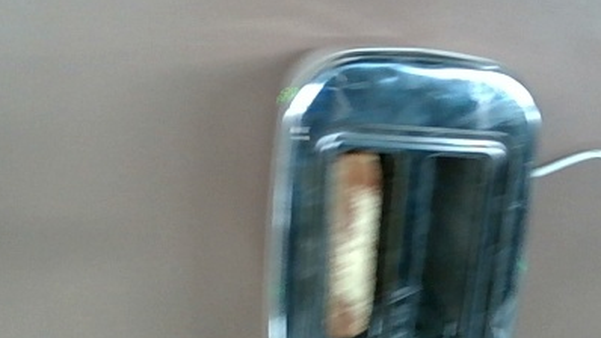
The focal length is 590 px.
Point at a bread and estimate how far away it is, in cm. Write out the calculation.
Position in the image: (352, 245)
Opposite edges: (327, 245), (379, 247)
Apparent size = √((379 - 327)² + (247 - 245)²) = 52 px
Actual size ≈ 3.3 cm
Depth = focal length × actual size / apparent size = 590 × 3.3 / 52 = 37.4 cm
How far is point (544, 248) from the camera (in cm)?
56.4
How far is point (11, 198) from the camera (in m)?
0.489
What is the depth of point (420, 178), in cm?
34.6
